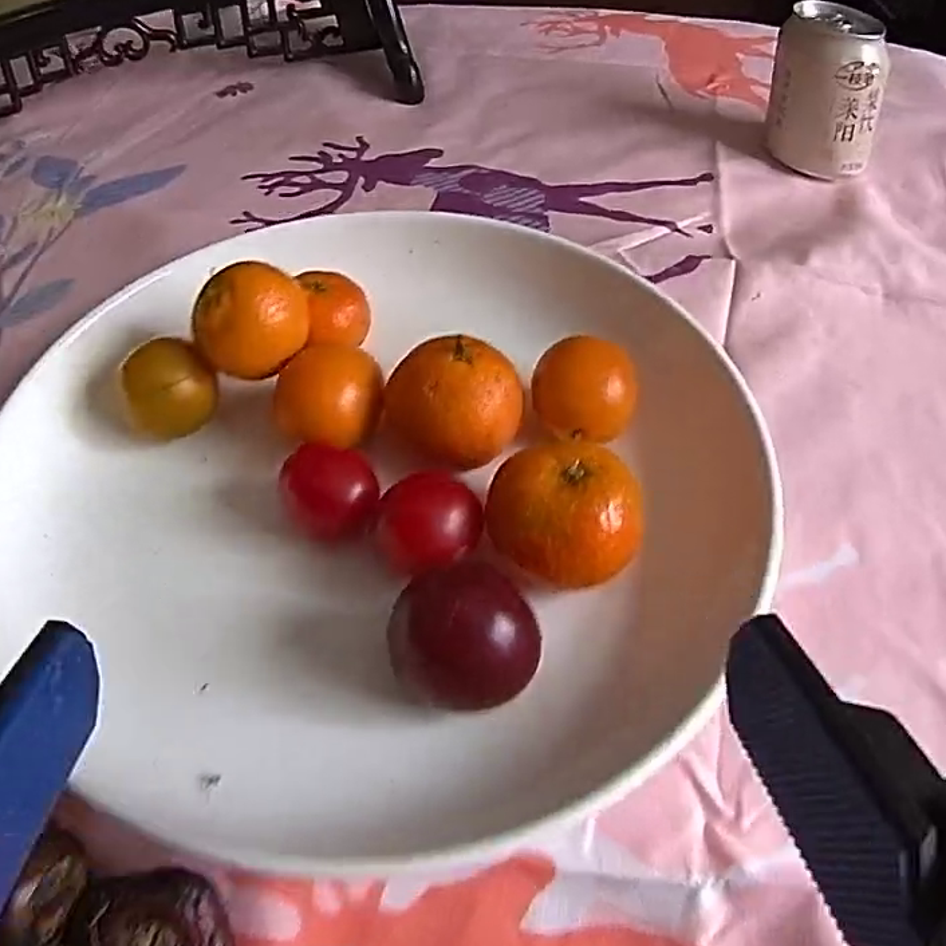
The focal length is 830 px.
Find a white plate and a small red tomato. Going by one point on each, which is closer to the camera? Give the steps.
White plate: at (261, 738), depth ~ 20.9 cm
Small red tomato: at (328, 489), depth ~ 24.3 cm
Depths: 20.9 < 24.3
Closer: white plate
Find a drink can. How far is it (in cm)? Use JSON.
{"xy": [827, 79], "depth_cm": 37.0}
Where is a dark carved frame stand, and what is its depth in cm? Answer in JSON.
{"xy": [312, 0], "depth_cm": 53.3}
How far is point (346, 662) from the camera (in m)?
0.23
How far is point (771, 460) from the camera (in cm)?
23.1
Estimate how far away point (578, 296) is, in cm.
30.8
